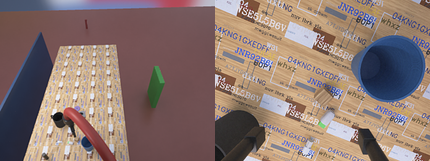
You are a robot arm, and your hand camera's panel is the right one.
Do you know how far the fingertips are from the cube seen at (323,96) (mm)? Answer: The gap is 115 millimetres.
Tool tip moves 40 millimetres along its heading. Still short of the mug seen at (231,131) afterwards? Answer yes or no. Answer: yes
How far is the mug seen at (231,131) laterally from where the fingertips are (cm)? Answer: Should be 13.9 centimetres left.
